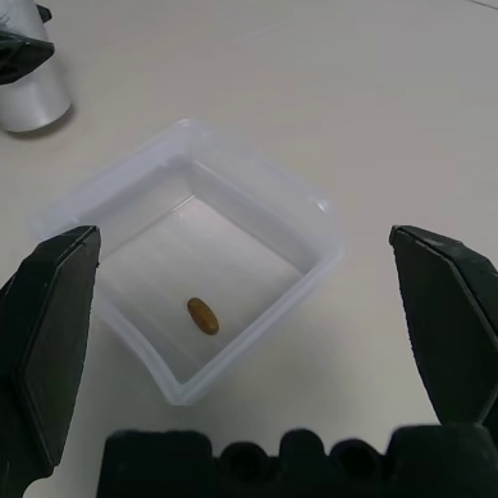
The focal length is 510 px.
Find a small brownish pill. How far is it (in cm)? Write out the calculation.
Location: (202, 314)
Edges: (188, 301), (217, 330)
Apparent span = √((217 − 188)² + (330 − 301)²) = 41 px
Physical span ≈ 1.9 cm
Distance = focal length × physical span / apparent span = 510 × 1.9 / 41 = 23.6 cm
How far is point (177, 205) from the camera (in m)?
0.286
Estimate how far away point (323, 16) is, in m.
0.432
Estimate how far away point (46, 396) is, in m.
0.087
